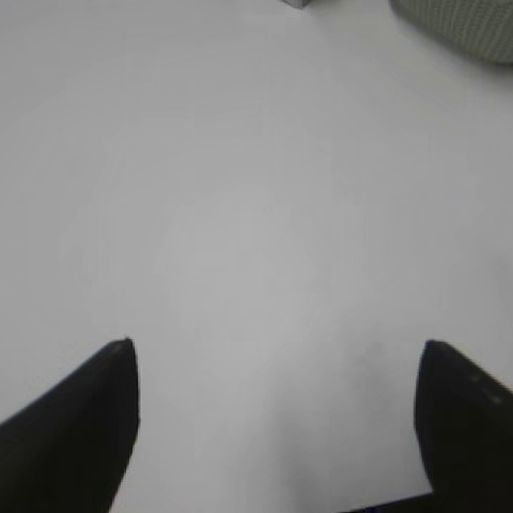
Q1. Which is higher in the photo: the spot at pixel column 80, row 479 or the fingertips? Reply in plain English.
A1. In the photo, the fingertips appear higher than the spot at pixel column 80, row 479.

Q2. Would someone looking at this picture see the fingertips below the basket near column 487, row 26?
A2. Yes.

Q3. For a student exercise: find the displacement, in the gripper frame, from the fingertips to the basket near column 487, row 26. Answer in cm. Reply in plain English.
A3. 14.3 centimetres right, 7.8 centimetres up and 27.4 centimetres forward in the gripper frame.

